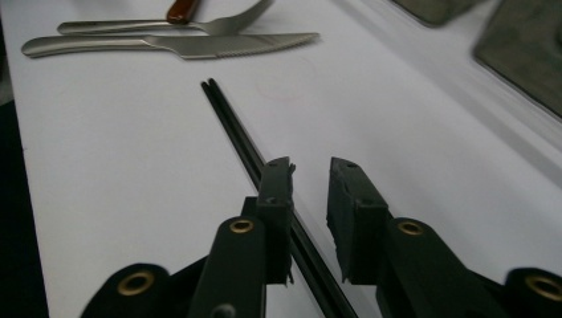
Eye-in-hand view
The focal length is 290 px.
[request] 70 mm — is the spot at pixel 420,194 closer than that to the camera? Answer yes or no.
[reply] No
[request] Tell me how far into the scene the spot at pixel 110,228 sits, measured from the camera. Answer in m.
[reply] 0.152 m
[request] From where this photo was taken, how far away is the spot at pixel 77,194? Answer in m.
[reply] 0.164 m
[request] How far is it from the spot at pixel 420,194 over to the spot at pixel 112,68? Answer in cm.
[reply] 22.2 cm
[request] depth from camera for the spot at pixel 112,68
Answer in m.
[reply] 0.212 m
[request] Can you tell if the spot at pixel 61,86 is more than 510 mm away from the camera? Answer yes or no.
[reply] No
